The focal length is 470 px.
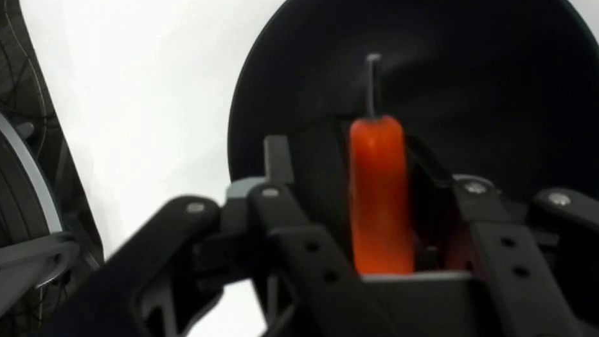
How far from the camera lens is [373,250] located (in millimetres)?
153

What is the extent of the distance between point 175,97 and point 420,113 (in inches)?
7.87

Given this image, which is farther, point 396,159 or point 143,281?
point 396,159

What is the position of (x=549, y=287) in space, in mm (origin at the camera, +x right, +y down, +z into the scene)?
(43, 20, 84)

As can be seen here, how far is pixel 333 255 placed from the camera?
0.304ft

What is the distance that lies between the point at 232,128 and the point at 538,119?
165 mm

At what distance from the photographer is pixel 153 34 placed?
38.8cm

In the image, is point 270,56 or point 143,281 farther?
point 270,56

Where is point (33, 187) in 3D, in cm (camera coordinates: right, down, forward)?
(-80.4, 5.7, 139.3)

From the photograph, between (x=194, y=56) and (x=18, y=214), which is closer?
(x=194, y=56)

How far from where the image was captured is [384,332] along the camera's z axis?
0.072 m

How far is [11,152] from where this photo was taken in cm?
138.7

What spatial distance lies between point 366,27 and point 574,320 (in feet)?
0.771

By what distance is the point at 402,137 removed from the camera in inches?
6.28

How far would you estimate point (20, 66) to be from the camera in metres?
1.818

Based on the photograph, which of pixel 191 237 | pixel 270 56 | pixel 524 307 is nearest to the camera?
pixel 524 307

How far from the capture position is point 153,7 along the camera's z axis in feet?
1.261

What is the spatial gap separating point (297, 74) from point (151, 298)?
0.745 feet

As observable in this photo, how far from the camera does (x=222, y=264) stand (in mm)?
117

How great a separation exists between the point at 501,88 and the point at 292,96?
0.121 m

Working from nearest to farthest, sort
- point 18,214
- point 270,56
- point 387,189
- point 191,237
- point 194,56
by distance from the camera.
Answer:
point 191,237 < point 387,189 < point 270,56 < point 194,56 < point 18,214

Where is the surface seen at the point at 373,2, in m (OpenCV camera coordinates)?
(0.042, -0.096, 0.271)

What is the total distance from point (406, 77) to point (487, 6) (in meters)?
0.063
